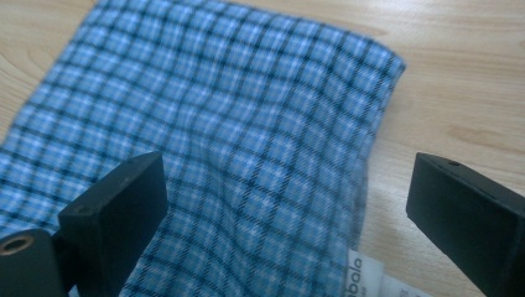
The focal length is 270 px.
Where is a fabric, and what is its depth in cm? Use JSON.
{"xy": [239, 88], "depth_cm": 11.1}
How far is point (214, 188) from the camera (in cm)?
10.6
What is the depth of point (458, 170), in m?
0.076
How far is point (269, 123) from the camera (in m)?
0.104
